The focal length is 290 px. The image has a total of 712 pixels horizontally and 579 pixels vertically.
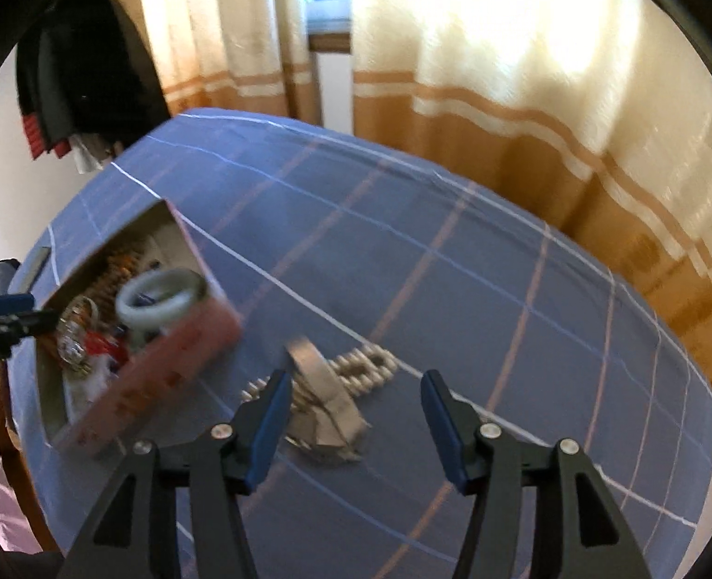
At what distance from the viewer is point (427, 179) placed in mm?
264

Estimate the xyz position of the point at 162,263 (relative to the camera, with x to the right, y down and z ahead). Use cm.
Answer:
(-18.2, -2.7, 22.3)

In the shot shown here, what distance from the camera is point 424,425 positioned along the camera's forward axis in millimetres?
153

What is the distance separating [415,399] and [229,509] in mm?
135

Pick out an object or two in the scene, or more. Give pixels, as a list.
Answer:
- pearl strand (361, 363)

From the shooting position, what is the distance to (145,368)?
13.4 cm

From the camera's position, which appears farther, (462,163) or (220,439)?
(462,163)

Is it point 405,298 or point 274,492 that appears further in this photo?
point 405,298

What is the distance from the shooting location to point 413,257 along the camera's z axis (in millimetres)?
219

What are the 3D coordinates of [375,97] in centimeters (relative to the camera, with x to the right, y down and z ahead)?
(4.6, -44.1, 54.5)

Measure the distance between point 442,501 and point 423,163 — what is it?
0.303 m

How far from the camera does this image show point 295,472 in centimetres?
13.9

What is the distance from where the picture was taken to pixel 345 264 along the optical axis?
0.709ft

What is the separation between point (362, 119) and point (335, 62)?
22.6 centimetres

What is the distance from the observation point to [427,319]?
0.191 meters

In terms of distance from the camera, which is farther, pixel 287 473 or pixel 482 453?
pixel 287 473

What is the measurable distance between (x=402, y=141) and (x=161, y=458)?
756 millimetres

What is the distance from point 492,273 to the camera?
0.210 m
